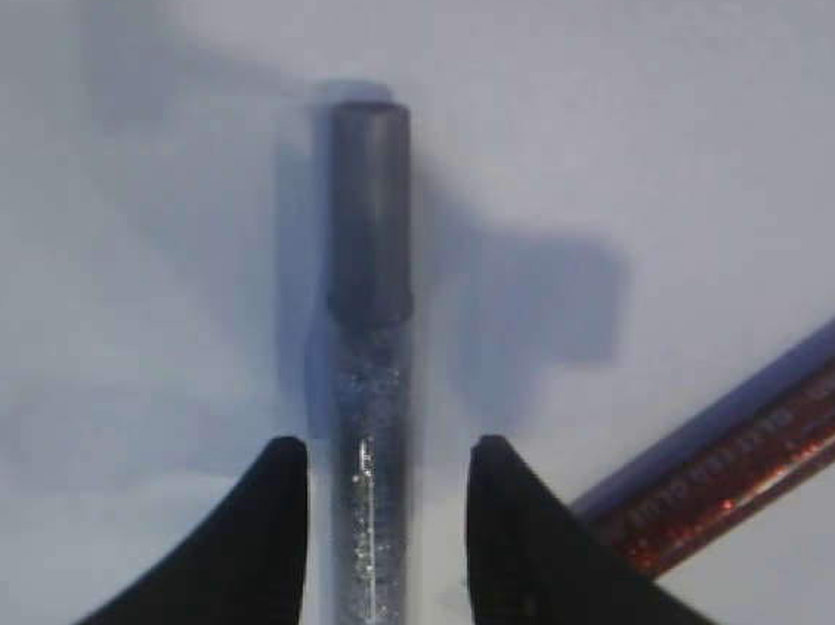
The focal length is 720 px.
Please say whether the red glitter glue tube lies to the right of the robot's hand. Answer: Yes
